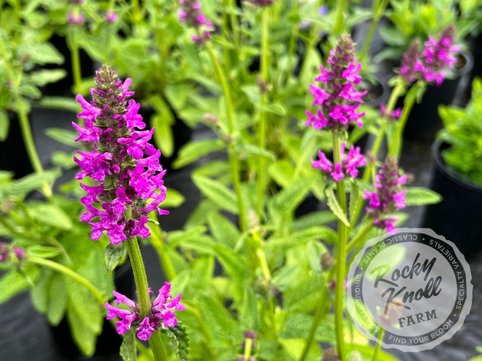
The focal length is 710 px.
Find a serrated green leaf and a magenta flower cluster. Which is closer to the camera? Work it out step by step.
Serrated green leaf: pixel (56, 299), depth ~ 47.8 cm
Magenta flower cluster: pixel (118, 162), depth ~ 29.8 cm
Comparison: 29.8 < 47.8
Answer: magenta flower cluster
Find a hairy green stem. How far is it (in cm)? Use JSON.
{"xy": [263, 106], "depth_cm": 47.8}
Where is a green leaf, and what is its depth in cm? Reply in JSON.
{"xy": [196, 151], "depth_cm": 54.7}
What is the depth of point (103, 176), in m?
0.295
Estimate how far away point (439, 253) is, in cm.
38.9
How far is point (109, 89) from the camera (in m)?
0.292
